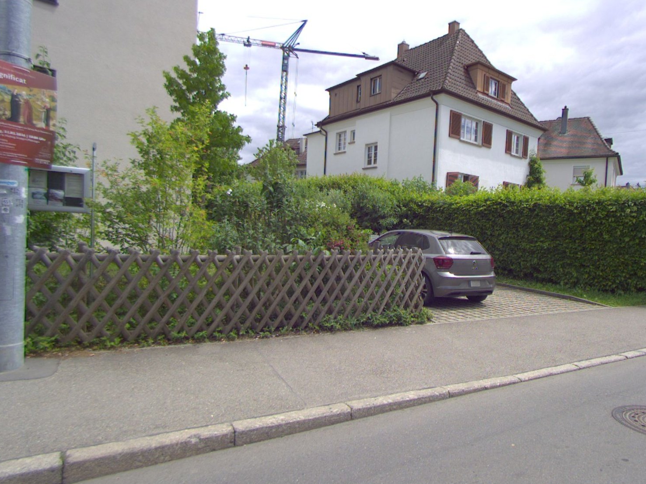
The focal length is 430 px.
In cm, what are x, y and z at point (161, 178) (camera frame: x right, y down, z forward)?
(-198, -75, 556)

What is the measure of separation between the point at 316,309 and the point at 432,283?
2.86 meters

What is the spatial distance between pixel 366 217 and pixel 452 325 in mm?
9262

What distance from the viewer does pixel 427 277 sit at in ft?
26.4

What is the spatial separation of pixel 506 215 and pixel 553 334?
6.87 metres

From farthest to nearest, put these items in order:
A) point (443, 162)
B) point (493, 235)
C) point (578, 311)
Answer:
1. point (443, 162)
2. point (493, 235)
3. point (578, 311)

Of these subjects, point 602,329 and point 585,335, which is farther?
point 602,329

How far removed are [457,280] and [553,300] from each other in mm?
2924

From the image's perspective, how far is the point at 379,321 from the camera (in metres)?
6.35

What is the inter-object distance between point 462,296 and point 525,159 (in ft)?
63.7

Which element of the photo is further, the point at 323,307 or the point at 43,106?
the point at 323,307

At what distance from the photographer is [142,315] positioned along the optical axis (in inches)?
197

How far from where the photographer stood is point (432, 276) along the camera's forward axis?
791cm

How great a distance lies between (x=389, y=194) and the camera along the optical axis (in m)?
16.5

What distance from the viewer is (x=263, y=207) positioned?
6868 millimetres

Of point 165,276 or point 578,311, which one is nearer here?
point 165,276

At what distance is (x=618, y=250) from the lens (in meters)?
10.3

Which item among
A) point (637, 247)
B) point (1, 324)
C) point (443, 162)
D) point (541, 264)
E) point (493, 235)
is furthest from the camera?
point (443, 162)

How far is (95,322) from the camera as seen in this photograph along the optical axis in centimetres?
486

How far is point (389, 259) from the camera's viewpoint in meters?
6.52

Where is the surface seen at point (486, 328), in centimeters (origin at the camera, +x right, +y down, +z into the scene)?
(254, 129, 648)

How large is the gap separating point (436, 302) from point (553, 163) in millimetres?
30710

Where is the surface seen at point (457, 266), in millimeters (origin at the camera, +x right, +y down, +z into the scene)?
(2585, 450, 8030)
